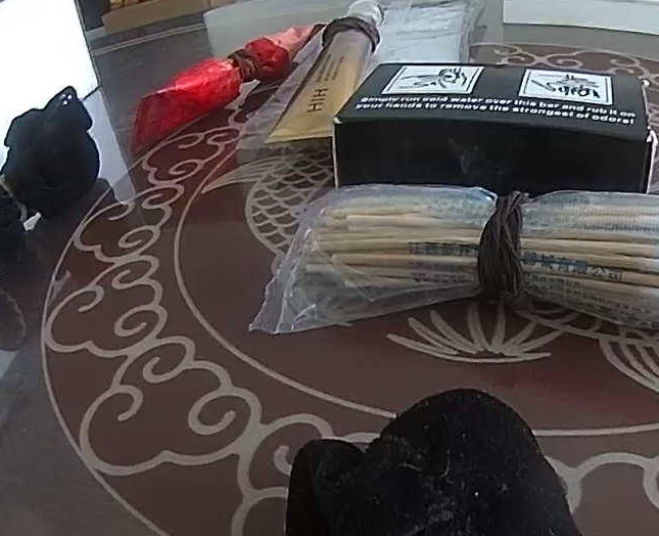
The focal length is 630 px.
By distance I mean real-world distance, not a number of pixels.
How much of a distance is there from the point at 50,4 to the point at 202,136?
0.672 ft

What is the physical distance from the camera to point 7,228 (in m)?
0.25

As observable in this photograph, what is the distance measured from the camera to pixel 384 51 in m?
0.33

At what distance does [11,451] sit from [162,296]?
70 millimetres

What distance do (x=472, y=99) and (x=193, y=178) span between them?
0.13 meters

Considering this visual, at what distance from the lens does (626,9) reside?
36.2cm

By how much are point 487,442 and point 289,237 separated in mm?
137

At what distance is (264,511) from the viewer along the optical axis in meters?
0.13

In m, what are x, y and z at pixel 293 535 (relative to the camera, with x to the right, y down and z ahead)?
(-0.008, 0.049, 0.110)

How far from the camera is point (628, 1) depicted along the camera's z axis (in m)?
0.36

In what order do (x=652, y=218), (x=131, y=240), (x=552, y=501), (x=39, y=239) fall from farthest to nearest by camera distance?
(x=39, y=239)
(x=131, y=240)
(x=652, y=218)
(x=552, y=501)

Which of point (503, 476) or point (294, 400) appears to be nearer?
point (503, 476)

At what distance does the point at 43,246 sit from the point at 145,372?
122 mm

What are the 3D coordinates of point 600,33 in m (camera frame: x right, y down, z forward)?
(0.160, -0.164, 0.367)

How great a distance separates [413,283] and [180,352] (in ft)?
0.24

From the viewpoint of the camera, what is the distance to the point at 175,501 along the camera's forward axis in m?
0.14

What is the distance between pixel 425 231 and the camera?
162mm

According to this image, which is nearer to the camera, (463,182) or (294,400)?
(294,400)

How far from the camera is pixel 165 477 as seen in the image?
5.83 inches

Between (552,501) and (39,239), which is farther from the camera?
(39,239)

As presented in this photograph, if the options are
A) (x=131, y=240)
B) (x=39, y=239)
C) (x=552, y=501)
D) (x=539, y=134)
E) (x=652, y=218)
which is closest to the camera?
(x=552, y=501)

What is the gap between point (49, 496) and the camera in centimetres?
15.3

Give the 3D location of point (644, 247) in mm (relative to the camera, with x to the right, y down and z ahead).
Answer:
(73, -8, 136)
